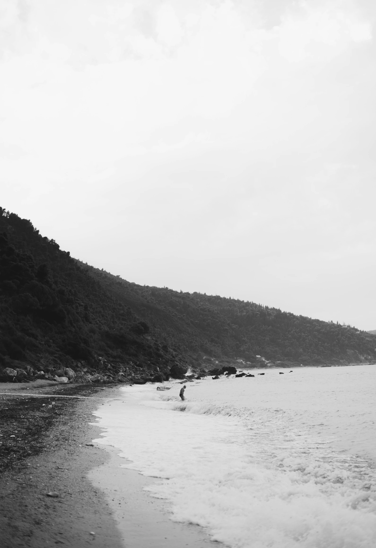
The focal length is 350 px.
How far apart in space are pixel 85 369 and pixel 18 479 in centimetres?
3762

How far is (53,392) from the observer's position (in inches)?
899

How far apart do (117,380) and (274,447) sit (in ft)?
118

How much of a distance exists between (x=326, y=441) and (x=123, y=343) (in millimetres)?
56518

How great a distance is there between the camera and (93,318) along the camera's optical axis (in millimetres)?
64188

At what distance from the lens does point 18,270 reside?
160ft

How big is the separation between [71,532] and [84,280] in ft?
256

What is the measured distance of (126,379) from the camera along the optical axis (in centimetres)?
4462

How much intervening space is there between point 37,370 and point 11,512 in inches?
1290

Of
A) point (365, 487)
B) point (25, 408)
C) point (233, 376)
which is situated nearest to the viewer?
point (365, 487)

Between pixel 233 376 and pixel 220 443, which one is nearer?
pixel 220 443

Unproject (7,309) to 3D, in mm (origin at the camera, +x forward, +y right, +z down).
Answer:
(41281, -21222, 4122)

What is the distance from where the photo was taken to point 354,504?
5449mm

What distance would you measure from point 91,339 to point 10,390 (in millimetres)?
32408

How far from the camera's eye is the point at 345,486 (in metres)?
6.14

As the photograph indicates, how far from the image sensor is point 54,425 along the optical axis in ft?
38.0

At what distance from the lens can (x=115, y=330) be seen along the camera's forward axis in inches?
2603

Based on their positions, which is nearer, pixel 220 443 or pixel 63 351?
pixel 220 443

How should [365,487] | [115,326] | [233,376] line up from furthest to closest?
[115,326] → [233,376] → [365,487]

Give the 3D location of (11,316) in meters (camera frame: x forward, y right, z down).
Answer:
(40.69, -20.42, 4.94)

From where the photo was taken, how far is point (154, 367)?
205ft

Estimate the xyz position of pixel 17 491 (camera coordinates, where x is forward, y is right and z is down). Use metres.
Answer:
(5.38, -2.61, 3.33)

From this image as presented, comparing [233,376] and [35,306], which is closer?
[35,306]
